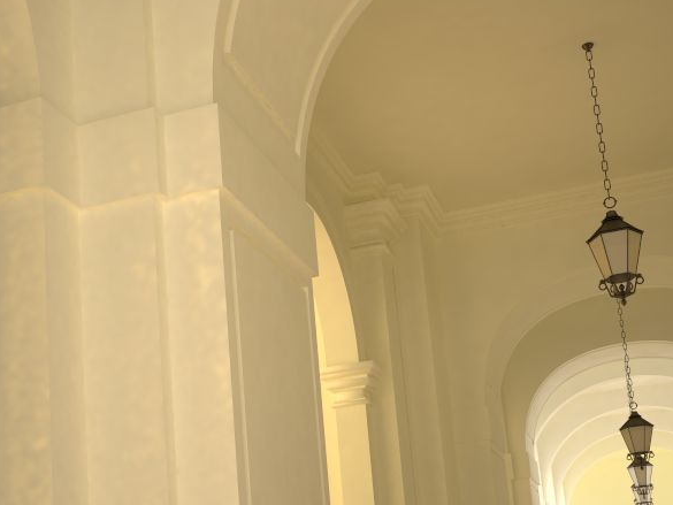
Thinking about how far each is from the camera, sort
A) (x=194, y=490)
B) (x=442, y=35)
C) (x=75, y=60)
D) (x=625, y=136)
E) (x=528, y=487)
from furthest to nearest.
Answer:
(x=528, y=487) → (x=625, y=136) → (x=442, y=35) → (x=75, y=60) → (x=194, y=490)

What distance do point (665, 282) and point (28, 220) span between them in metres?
10.8

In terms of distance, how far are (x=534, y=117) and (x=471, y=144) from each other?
2.60 ft

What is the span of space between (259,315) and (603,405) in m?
21.9

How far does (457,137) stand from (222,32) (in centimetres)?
653

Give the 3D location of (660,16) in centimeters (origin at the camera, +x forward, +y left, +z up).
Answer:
(964, -291, 207)

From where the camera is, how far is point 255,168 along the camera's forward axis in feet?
17.7

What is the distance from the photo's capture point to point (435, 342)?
12469 millimetres

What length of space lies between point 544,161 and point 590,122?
37.7 inches

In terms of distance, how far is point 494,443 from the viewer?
12.9 m

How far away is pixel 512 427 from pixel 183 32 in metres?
13.0

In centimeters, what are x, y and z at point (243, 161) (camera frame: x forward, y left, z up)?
(521, 47, 44)

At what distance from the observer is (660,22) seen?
973 centimetres

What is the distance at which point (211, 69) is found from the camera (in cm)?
512

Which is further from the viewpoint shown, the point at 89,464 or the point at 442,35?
the point at 442,35

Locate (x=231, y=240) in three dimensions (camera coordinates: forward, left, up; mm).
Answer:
(4966, 510, 49)

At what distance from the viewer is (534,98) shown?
35.6 ft

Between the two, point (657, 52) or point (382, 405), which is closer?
point (657, 52)

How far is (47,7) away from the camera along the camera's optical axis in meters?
5.13

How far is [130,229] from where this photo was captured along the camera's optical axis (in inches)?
191

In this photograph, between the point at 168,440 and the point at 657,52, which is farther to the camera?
the point at 657,52

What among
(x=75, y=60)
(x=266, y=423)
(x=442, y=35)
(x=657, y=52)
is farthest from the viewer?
(x=657, y=52)

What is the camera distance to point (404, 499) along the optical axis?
10882 millimetres
